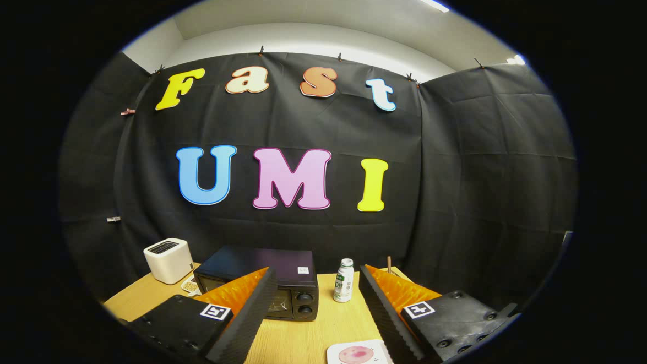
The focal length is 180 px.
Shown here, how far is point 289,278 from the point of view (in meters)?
0.371

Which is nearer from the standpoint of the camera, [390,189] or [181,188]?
[181,188]

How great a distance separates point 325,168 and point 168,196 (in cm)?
81.9

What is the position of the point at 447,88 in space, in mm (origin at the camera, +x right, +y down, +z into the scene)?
(804, -713, 807)

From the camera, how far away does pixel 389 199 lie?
3.106 feet

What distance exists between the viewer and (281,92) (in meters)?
0.814

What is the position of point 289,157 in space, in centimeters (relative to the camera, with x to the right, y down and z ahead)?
(-15.7, -13.3, 81.8)

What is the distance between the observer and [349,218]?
882mm

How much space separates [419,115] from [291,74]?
2.812ft

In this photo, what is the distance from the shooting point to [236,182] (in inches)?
29.54

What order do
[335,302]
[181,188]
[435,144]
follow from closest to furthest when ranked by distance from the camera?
1. [335,302]
2. [181,188]
3. [435,144]

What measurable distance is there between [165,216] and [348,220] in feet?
3.157

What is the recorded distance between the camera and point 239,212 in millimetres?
750

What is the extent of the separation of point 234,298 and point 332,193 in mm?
795

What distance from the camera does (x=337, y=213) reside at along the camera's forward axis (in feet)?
2.839

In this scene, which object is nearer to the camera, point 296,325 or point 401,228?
point 296,325

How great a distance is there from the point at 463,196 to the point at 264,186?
1021mm

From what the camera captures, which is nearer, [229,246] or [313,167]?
[229,246]

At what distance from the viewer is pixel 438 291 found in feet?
2.346

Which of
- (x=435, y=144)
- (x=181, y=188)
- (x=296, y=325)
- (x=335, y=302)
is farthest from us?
(x=435, y=144)

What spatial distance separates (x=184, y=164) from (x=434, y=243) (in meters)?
1.424

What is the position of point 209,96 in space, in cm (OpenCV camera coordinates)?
(-59.5, -53.3, 71.2)

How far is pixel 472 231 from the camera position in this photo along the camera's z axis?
2.196 ft
